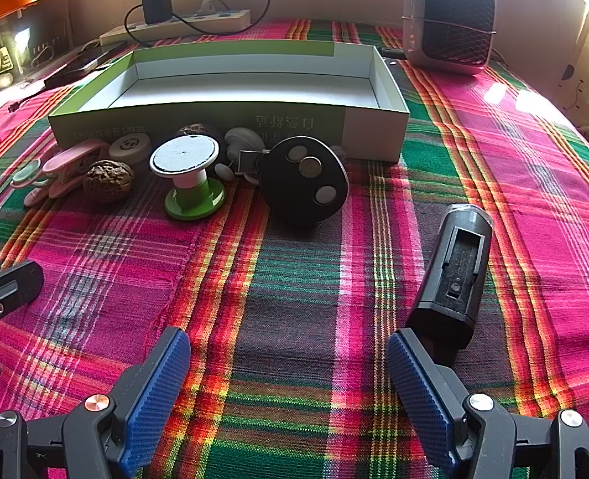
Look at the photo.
### Looking at this photo, what's the depth of the spot at <212, 395>? No need to be exact.
106mm

### Does the camera see the spot at <443, 335> at a greater distance than the spot at <531, 163>? Write 1 for yes and 0 for no.
0

### how far away is the spot at <284, 390> from the camera in this shot
No need to be exact.
109mm

### What distance is there between the spot at <261, 345> and the spot at <443, 335>? No need to be exact.
67mm

### How far is the spot at <531, 401> from where the picture was taken? No need to be exact.
100mm

### How far into the scene is the spot at <261, 345>, counting from the camera? No need to be exact.
120mm

